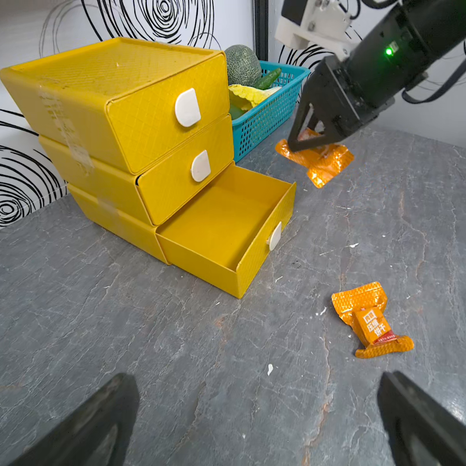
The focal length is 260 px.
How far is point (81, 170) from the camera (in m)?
0.346
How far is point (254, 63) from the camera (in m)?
0.664
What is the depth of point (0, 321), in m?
0.346
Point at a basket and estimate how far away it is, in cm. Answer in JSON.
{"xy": [252, 128], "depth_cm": 55.6}
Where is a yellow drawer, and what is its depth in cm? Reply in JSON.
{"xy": [102, 96], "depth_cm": 24.4}
